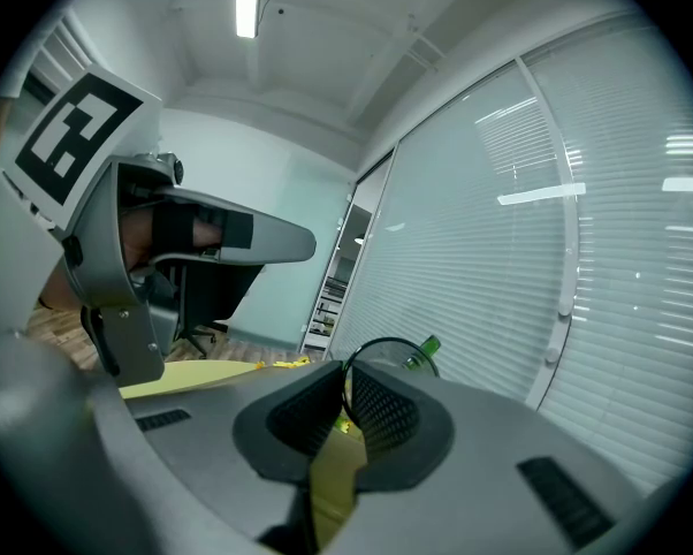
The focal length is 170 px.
### Which is closer to the camera if you compare the point at (x=274, y=161) and the point at (x=494, y=256)?
the point at (x=494, y=256)

### Is the separation between the point at (x=469, y=206) and the camera under 3 feet?
yes

### From where the camera stands, is the point at (x=464, y=364) or the point at (x=340, y=212) closer?
the point at (x=464, y=364)

